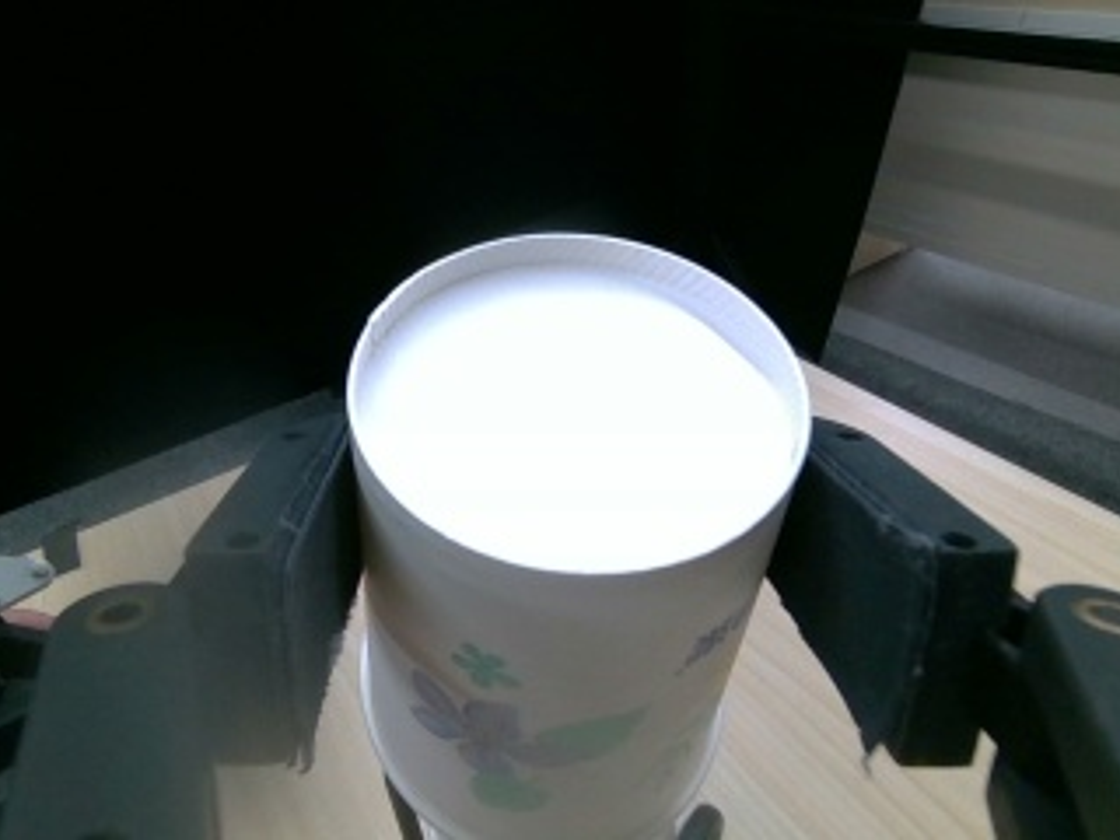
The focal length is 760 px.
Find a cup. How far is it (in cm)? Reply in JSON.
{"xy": [582, 411], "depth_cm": 8.7}
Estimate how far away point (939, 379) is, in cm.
173.9
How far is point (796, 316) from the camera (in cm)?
151.5
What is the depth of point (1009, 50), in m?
1.058
